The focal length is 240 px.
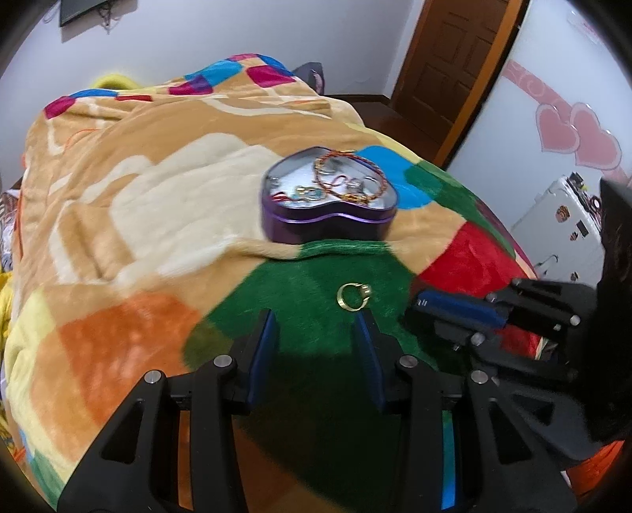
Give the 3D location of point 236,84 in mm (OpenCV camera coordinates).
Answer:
(-208, -443, 496)

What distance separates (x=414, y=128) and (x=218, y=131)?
1.891 metres

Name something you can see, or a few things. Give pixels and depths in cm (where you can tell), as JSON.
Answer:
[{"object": "wooden door", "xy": [446, 59]}, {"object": "white cabinet", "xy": [560, 233]}, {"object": "purple heart-shaped tin", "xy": [327, 205], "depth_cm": 15.3}, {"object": "gold ring", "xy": [353, 296]}, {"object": "blanket", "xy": [158, 197], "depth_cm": 18.1}]

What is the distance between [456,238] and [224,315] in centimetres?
19.4

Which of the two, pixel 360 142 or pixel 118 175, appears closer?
pixel 118 175

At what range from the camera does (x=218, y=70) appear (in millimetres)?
481

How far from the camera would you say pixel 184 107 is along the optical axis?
0.766 ft

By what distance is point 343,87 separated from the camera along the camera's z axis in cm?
157.0

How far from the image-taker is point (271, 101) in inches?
18.07

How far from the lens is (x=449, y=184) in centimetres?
27.1

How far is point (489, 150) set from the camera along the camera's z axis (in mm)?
824

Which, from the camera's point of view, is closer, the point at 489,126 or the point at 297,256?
the point at 297,256

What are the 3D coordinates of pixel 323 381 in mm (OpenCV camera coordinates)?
(4, 69, 119)

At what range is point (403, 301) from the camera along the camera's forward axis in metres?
0.154

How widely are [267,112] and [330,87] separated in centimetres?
163.2

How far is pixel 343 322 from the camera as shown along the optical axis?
0.141 meters

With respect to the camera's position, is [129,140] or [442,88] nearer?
[129,140]

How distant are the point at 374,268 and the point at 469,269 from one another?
0.089 m
